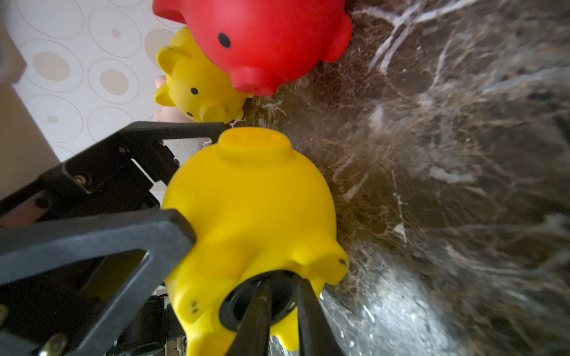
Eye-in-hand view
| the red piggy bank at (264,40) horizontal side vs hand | left |
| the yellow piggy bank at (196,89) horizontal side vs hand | left |
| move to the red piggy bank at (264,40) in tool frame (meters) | 0.012 left; 0.101 up; 0.063 forward |
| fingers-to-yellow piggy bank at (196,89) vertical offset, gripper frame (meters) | 0.070 up |
